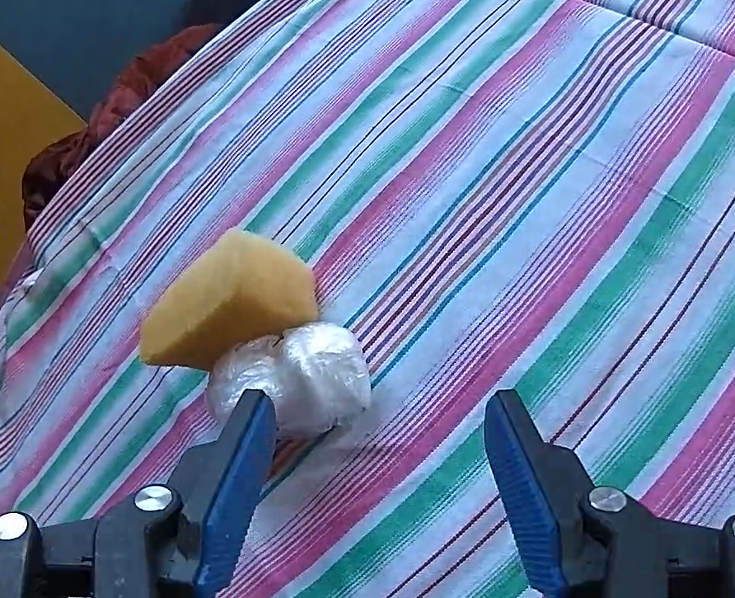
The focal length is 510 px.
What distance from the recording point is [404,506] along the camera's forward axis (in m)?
0.179

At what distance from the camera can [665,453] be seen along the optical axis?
0.463 ft

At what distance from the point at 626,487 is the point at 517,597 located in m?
0.052

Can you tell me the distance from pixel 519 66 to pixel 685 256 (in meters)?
0.140

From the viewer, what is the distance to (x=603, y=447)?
15.3 cm

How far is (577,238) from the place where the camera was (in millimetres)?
190

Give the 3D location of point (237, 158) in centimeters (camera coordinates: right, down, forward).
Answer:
(-8.7, -9.2, 32.1)

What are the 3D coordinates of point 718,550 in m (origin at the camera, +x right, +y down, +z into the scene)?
(0.059, 0.044, 0.063)

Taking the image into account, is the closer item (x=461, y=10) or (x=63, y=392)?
(x=461, y=10)

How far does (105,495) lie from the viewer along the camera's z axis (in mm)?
259

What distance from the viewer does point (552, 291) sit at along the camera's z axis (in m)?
0.186

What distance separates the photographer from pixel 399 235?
0.235 meters

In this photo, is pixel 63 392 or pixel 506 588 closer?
pixel 506 588

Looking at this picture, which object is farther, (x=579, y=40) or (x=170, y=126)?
(x=170, y=126)

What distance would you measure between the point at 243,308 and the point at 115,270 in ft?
0.647

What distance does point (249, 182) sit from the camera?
306mm

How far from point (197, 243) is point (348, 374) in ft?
0.531

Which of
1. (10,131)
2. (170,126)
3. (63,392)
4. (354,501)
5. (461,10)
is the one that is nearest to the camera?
(354,501)

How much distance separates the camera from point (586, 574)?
64 mm

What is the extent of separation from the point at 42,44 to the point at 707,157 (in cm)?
91.4

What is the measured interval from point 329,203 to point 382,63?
10.6 cm

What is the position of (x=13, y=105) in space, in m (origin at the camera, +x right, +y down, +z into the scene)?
(-0.613, -0.317, 0.667)

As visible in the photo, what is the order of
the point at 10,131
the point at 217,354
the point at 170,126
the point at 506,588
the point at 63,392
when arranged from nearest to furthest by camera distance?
the point at 506,588, the point at 217,354, the point at 63,392, the point at 170,126, the point at 10,131
